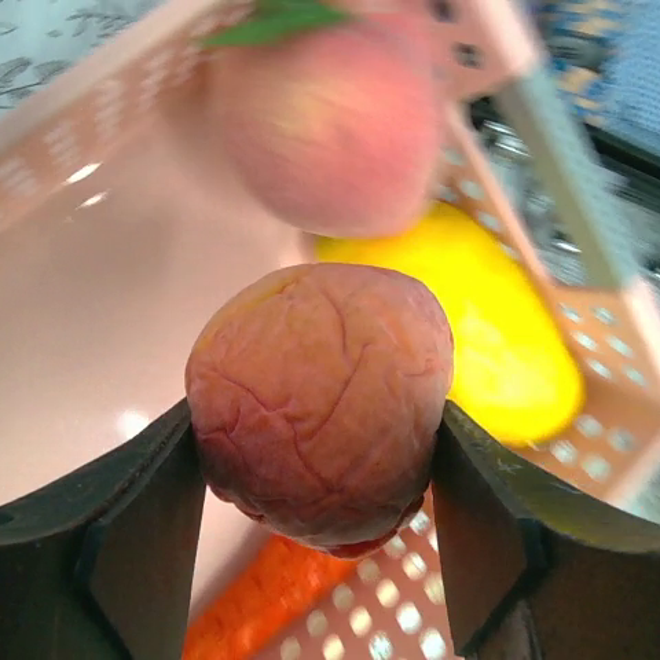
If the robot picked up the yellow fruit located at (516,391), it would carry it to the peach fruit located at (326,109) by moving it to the left in the frame.
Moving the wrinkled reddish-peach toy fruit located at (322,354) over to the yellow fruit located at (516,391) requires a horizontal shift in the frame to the right.
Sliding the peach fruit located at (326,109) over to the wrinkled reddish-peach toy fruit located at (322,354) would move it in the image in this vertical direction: down.
